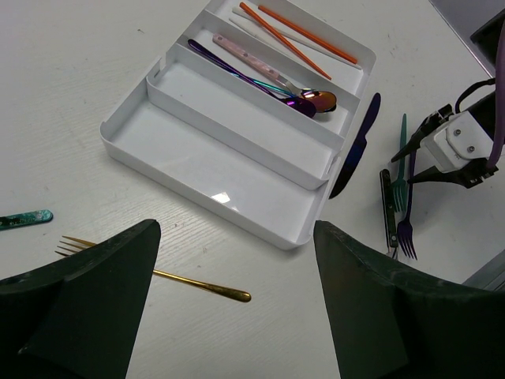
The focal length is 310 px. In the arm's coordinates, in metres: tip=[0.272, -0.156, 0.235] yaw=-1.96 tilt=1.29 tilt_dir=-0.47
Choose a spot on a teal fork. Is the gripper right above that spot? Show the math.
Teal fork: pixel (398, 185)
Spot straight below the gripper: (193, 281)
Gap right in the image ~ 0.288 m
Gap up in the image ~ 0.141 m
Image right, in the arm's axes = (cos(yaw), sin(yaw)) = (cos(-1.96), sin(-1.96)) = (-0.379, -0.925)
Image up, in the arm's axes = (-sin(yaw), cos(yaw)) = (0.925, -0.379)
Move = gap right * image right + gap up * image up = 0.288 * (-0.379, -0.925) + 0.141 * (0.925, -0.379) = (0.021, -0.320) m
New position = tip + move = (0.272, -0.156) + (0.021, -0.320) = (0.293, -0.476) m
Length of the move = sqrt(0.021**2 + (-0.320)**2) = 0.321 m
Lined up (within 0.02 m)? 0.321 >= 0.02, so no
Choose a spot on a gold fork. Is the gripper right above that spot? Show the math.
Gold fork: pixel (237, 295)
Spot straight below the gripper: (193, 281)
Gap right in the image ~ 0.051 m
Gap up in the image ~ -0.015 m
Image right, in the arm's axes = (cos(yaw), sin(yaw)) = (cos(-1.96), sin(-1.96)) = (-0.379, -0.925)
Image up, in the arm's axes = (-sin(yaw), cos(yaw)) = (0.925, -0.379)
Move = gap right * image right + gap up * image up = 0.051 * (-0.379, -0.925) + (-0.015) * (0.925, -0.379) = (-0.033, -0.041) m
New position = tip + move = (0.272, -0.156) + (-0.033, -0.041) = (0.239, -0.197) m
Length of the move = sqrt((-0.033)**2 + (-0.041)**2) = 0.053 m
Lined up (within 0.02 m)? 0.053 >= 0.02, so no
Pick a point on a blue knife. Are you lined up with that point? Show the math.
Blue knife: pixel (357, 150)
Spot straight below the gripper: (193, 281)
Gap right in the image ~ 0.227 m
Gap up in the image ~ 0.194 m
Image right, in the arm's axes = (cos(yaw), sin(yaw)) = (cos(-1.96), sin(-1.96)) = (-0.379, -0.925)
Image up, in the arm's axes = (-sin(yaw), cos(yaw)) = (0.925, -0.379)
Move = gap right * image right + gap up * image up = 0.227 * (-0.379, -0.925) + 0.194 * (0.925, -0.379) = (0.093, -0.284) m
New position = tip + move = (0.272, -0.156) + (0.093, -0.284) = (0.365, -0.440) m
Length of the move = sqrt(0.093**2 + (-0.284)**2) = 0.299 m
Lined up (within 0.02 m)? 0.299 >= 0.02, so no
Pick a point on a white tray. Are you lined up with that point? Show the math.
White tray: pixel (193, 128)
Spot straight below the gripper: (193, 281)
Gap right in the image ~ -0.014 m
Gap up in the image ~ 0.194 m
Image right, in the arm's axes = (cos(yaw), sin(yaw)) = (cos(-1.96), sin(-1.96)) = (-0.379, -0.925)
Image up, in the arm's axes = (-sin(yaw), cos(yaw)) = (0.925, -0.379)
Move = gap right * image right + gap up * image up = -0.014 * (-0.379, -0.925) + 0.194 * (0.925, -0.379) = (0.185, -0.061) m
New position = tip + move = (0.272, -0.156) + (0.185, -0.061) = (0.457, -0.217) m
Length of the move = sqrt(0.185**2 + (-0.061)**2) = 0.195 m
Lined up (within 0.02 m)? 0.195 >= 0.02, so no
